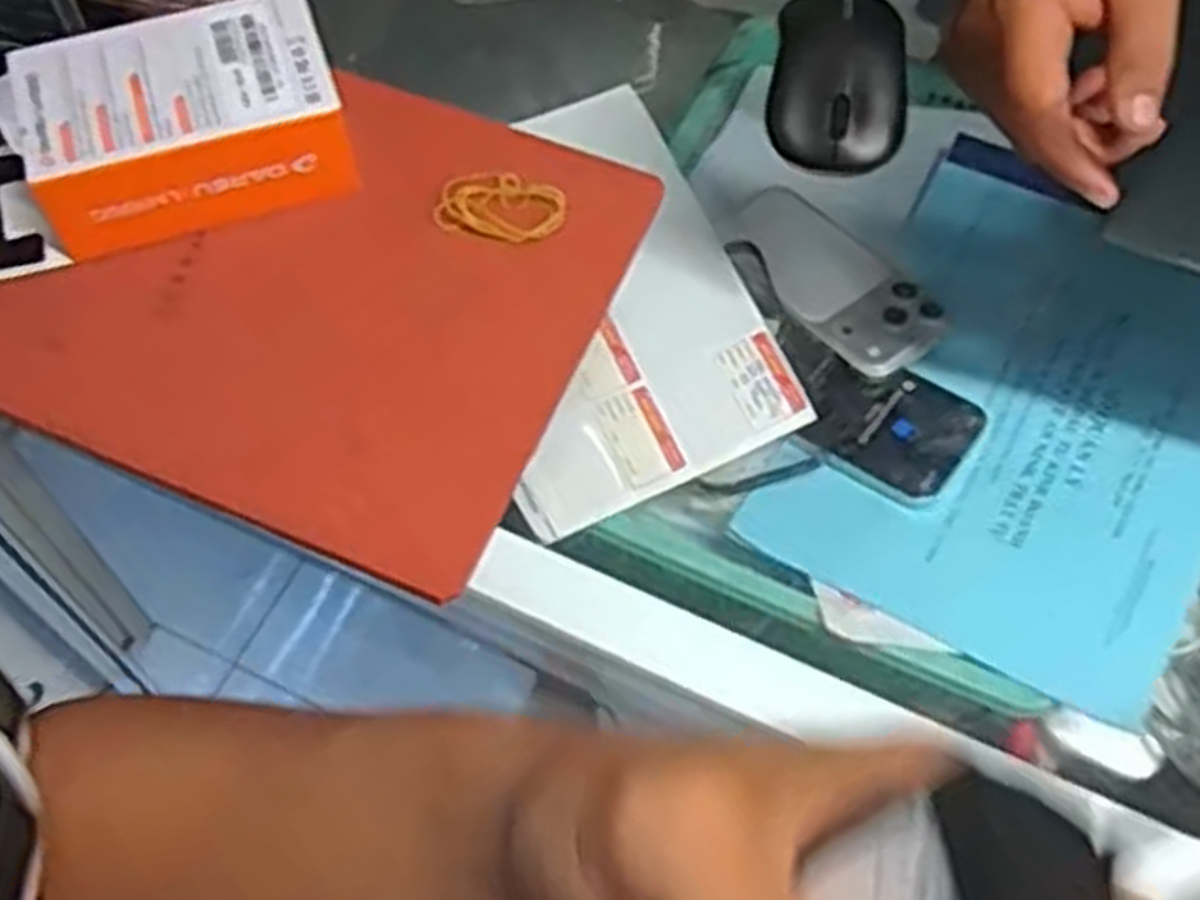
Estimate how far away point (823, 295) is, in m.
0.701
